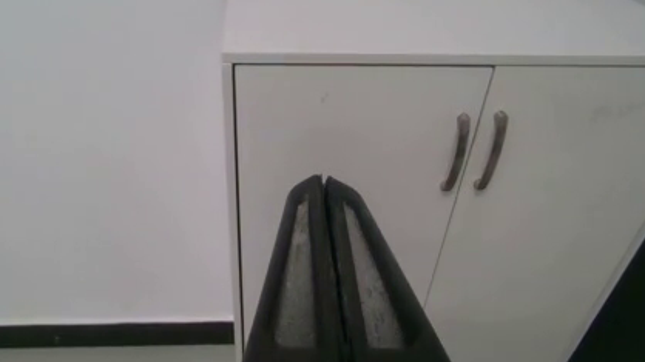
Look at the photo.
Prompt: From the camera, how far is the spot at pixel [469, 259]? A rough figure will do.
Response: Approximately 62 centimeters.

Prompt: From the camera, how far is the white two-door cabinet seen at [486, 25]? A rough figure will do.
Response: Approximately 53 centimeters.

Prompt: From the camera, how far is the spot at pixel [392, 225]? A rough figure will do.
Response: Approximately 57 centimeters.

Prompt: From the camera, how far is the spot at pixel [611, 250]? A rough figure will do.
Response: Approximately 64 centimeters.

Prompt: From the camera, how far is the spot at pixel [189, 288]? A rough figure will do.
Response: Approximately 97 centimeters.

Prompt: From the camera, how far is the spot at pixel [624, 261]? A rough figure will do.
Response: Approximately 65 centimeters.

